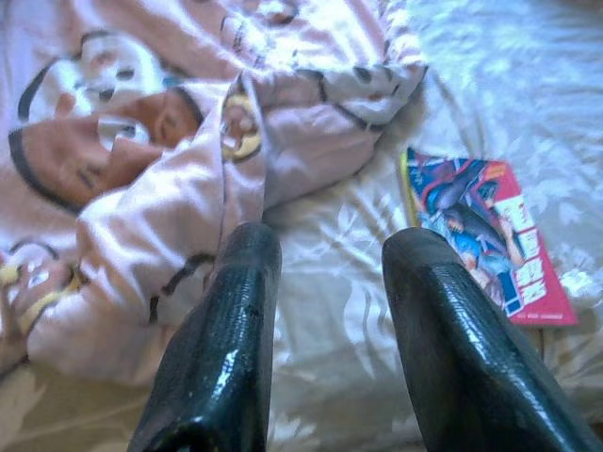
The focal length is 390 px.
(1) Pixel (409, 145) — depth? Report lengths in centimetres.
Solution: 45.8
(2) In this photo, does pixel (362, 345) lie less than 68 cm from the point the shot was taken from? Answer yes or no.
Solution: Yes.
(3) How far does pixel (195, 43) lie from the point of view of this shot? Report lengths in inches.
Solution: 17.1
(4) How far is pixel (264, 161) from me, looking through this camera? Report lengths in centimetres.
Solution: 30.6
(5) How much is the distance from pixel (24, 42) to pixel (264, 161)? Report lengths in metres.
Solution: 0.359
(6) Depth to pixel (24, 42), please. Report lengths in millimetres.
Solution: 435
